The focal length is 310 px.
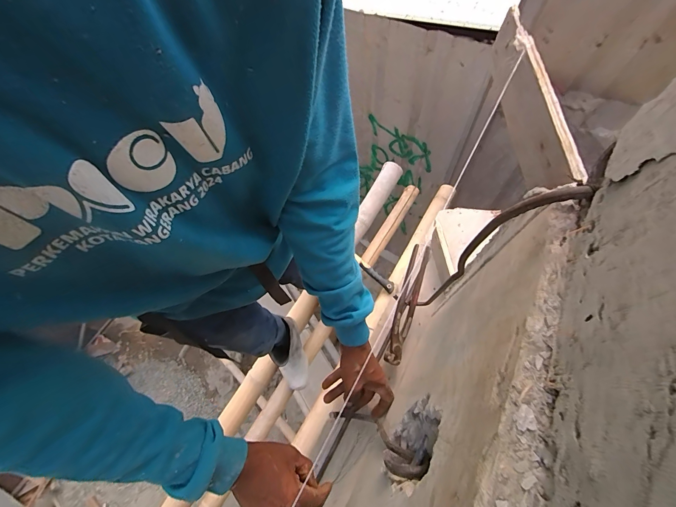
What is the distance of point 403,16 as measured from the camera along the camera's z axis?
1.211 m

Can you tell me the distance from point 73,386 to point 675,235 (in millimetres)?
397

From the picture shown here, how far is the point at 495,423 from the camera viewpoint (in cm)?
16.0

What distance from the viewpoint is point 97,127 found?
170mm

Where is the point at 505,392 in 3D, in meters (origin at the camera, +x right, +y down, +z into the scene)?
(0.088, 0.073, 0.164)

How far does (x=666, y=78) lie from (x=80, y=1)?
54.54 inches

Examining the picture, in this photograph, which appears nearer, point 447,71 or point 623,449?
point 623,449

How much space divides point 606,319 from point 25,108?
278mm

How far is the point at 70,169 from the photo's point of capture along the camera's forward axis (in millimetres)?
172

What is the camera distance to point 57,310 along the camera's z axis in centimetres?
24.5

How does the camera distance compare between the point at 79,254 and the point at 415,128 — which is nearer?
the point at 79,254

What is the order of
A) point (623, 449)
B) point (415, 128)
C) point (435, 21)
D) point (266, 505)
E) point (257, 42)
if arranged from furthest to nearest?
point (415, 128), point (435, 21), point (266, 505), point (257, 42), point (623, 449)

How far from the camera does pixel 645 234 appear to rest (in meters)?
0.131

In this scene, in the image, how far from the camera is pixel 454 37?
3.785 feet

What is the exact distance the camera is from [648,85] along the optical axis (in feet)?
3.140

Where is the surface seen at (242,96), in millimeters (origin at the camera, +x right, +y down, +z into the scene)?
(-68, -112, 222)

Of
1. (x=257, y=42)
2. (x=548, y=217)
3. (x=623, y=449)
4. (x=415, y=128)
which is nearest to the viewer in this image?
(x=623, y=449)

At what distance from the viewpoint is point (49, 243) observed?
8.33 inches

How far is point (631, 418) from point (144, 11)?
0.259 m

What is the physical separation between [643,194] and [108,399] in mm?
408

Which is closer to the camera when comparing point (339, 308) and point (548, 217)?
point (548, 217)

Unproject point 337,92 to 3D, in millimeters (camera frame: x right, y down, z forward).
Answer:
(-1, -146, 284)

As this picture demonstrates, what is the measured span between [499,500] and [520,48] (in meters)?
0.367
